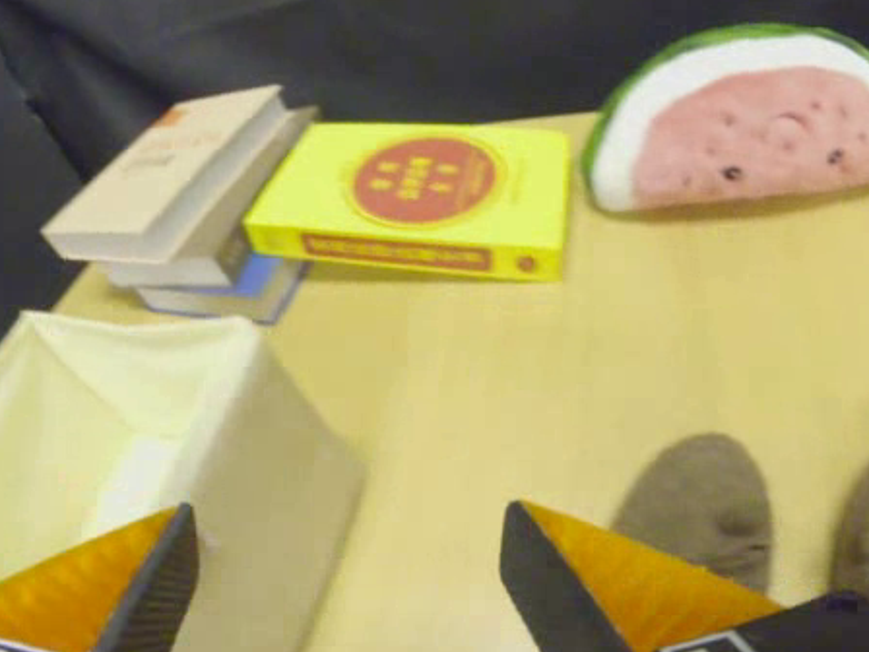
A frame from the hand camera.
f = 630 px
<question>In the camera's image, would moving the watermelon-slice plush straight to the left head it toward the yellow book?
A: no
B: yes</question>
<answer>B</answer>
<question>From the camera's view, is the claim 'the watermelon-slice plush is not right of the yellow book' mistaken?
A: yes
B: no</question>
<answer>A</answer>
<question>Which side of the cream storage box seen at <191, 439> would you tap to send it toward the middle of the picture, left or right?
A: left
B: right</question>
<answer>A</answer>
